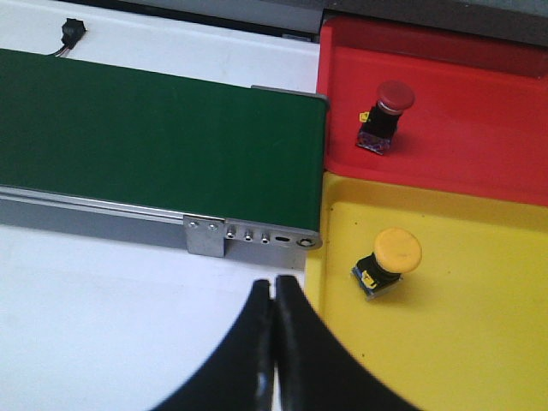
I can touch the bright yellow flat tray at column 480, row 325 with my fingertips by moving 7.2in to the right, 6.7in down and 8.6in forward.
